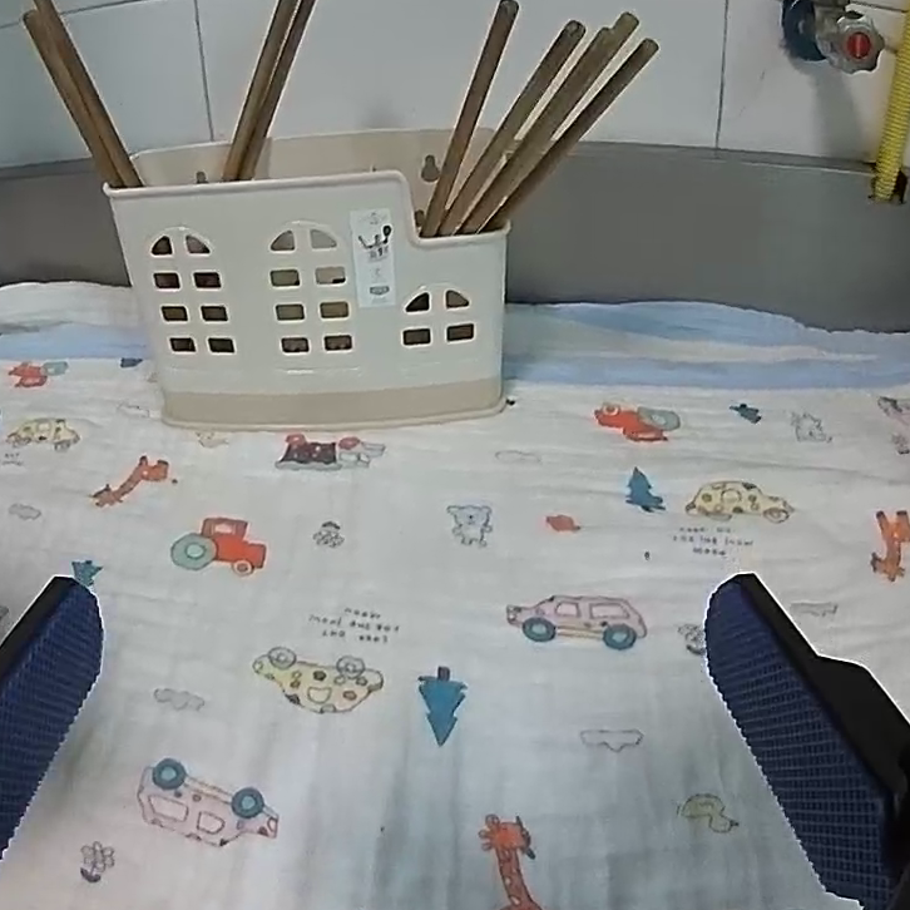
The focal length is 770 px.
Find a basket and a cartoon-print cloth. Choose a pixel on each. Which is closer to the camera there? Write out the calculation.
Basket: pixel (291, 295), depth ≈ 37.2 cm
Cartoon-print cloth: pixel (402, 832), depth ≈ 22.5 cm
Comparison: 22.5 < 37.2
Closer to the camera: cartoon-print cloth
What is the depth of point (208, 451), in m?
0.402
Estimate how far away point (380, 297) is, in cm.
37.4
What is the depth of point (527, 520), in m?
0.349
